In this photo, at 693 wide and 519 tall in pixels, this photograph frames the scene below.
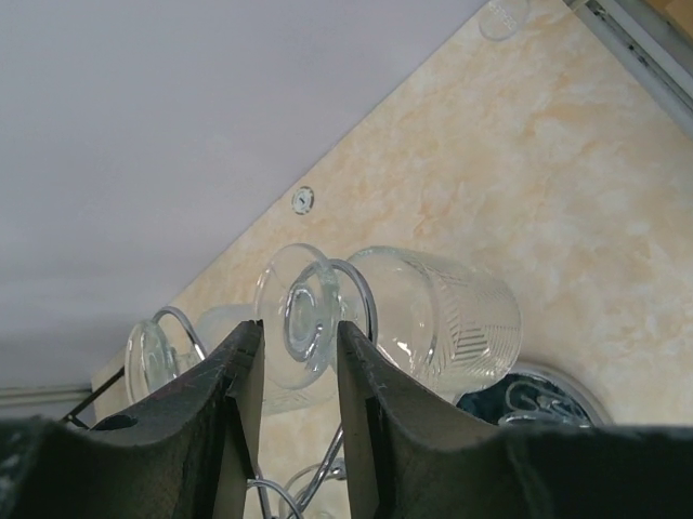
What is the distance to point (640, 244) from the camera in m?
0.406

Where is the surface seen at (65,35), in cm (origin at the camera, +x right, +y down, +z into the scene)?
(-24.2, -19.4, 38.3)

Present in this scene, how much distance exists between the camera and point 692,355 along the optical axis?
376 mm

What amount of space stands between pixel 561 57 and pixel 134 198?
0.510 m

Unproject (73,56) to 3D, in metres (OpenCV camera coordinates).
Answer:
(-0.246, -0.183, 0.401)

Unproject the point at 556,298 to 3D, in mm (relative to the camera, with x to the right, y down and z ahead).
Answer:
(190, 36, 441)

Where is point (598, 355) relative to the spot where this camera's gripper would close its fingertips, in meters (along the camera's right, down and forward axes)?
(0.230, 0.060, 0.267)

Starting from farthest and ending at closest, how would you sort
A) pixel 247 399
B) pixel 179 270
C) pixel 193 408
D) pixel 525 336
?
pixel 179 270
pixel 525 336
pixel 247 399
pixel 193 408

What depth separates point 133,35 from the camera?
15.97 inches

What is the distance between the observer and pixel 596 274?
42.4 centimetres

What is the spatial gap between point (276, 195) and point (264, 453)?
37.1cm

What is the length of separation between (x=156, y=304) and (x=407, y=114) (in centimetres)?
56.7

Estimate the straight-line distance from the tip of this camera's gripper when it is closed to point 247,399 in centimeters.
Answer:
4.8

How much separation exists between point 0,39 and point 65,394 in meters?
0.876

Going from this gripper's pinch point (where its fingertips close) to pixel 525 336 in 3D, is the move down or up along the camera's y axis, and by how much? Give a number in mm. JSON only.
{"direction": "down", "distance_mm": 51}

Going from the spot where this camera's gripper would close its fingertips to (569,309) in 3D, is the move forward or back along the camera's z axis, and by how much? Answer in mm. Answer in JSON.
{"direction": "forward", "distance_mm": 285}

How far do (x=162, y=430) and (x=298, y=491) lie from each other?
1.994 feet

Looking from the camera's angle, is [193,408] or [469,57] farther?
[469,57]

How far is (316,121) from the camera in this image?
58.9cm

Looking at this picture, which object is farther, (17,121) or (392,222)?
(392,222)

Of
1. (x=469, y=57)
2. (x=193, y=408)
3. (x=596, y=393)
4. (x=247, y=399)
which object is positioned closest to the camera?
(x=193, y=408)

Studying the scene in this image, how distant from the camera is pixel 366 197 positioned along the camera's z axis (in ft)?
1.947

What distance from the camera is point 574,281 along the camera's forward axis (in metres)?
0.434

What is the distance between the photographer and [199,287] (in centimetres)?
79.6

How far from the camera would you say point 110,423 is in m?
0.068

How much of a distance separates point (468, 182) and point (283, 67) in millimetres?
233
